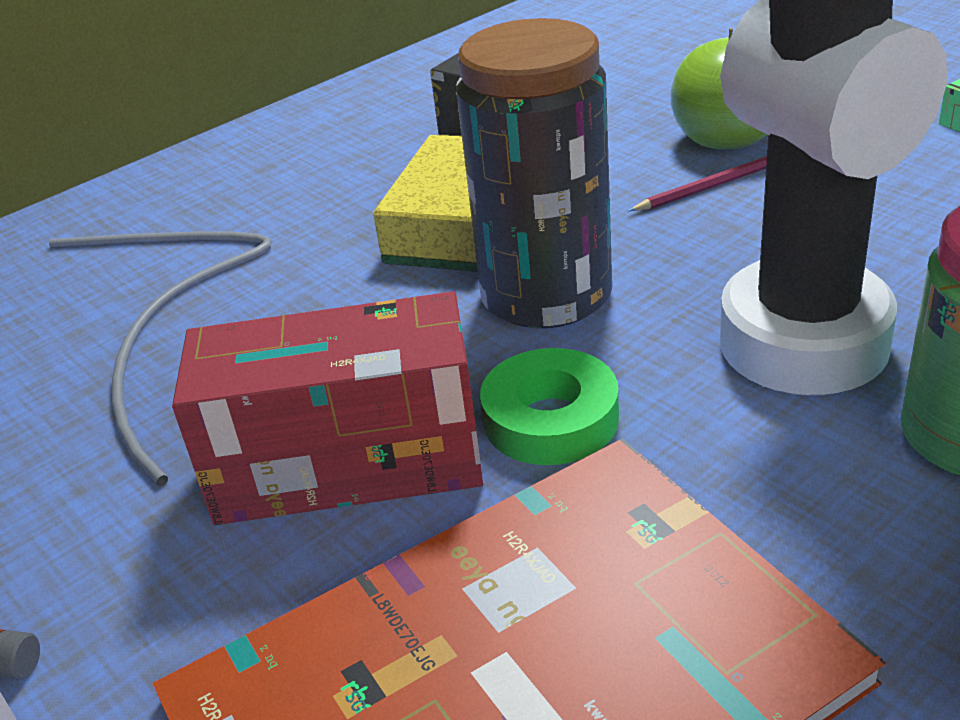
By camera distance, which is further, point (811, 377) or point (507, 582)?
point (811, 377)

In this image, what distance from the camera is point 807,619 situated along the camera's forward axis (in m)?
0.425

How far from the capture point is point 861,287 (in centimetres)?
54.3

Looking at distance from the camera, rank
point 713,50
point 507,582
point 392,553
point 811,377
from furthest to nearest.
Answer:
point 713,50, point 811,377, point 392,553, point 507,582

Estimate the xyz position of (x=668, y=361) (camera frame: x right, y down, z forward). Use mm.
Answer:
(100, 1, 582)

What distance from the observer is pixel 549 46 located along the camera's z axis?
1.781 feet

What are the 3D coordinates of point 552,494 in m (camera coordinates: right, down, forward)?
(0.033, 0.060, 0.493)

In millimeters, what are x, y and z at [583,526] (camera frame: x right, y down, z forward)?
(45, 72, 475)

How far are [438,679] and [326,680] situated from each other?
0.044 metres

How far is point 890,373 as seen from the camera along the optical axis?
0.556 metres

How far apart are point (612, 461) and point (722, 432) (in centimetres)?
6.4

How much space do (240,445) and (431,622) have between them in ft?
0.394

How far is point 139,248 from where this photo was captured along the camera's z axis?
73.4 cm

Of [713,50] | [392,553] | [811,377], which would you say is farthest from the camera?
[713,50]

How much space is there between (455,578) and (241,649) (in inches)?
3.59

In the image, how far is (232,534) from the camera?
511 millimetres

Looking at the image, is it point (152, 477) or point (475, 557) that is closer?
point (475, 557)

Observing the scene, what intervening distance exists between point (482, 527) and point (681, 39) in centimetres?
58.8

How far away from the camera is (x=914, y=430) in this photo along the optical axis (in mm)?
499

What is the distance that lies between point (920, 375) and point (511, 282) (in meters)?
0.216

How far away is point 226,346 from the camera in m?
0.502

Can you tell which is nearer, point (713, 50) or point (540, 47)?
point (540, 47)

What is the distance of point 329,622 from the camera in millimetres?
447
